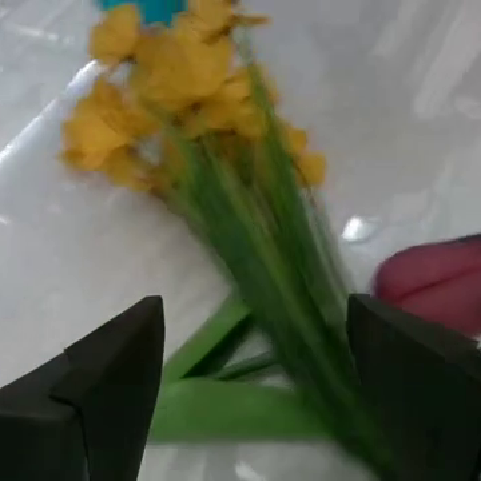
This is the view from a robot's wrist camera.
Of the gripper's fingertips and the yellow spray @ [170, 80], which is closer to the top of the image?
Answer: The yellow spray @ [170, 80] is closer to the top edge than the gripper's fingertips.
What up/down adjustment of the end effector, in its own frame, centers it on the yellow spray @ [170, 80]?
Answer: You'd move 5.8 centimeters up.
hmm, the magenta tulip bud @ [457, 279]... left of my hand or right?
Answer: Right.
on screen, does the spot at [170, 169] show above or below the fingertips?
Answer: In the image, the spot at [170, 169] is above the fingertips.
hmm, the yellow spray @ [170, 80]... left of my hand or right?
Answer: Left.
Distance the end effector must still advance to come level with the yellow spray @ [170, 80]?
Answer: Looks like 7.6 centimeters.
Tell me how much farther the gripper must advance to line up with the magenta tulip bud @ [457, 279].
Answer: About 1.7 centimeters, forward only.
